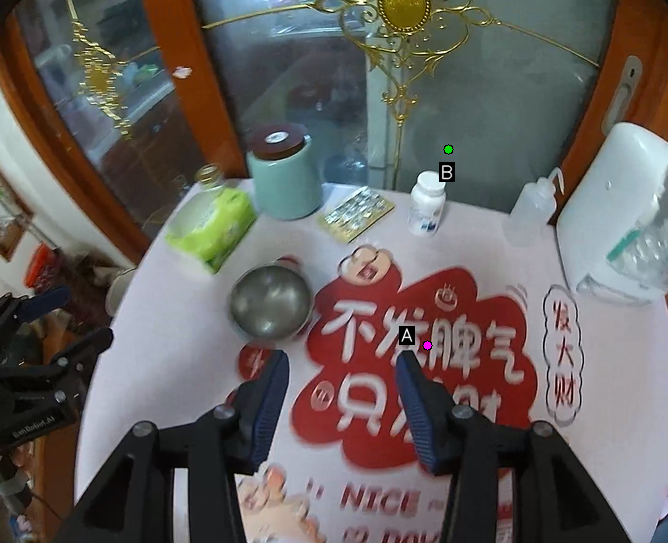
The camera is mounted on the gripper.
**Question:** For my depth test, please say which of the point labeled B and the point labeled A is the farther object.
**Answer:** The point labeled B.

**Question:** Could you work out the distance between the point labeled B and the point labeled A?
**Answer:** 32.8 cm.

